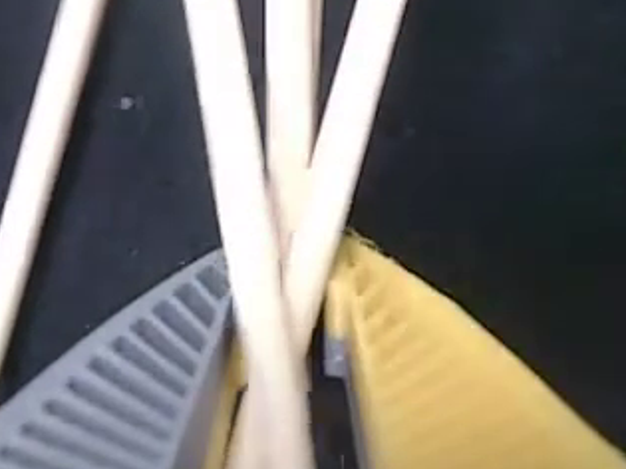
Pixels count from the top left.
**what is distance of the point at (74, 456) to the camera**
92 mm

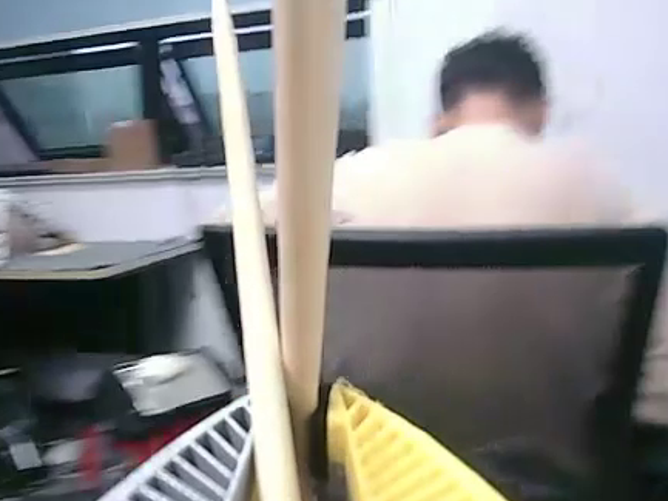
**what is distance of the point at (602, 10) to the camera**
2141 mm

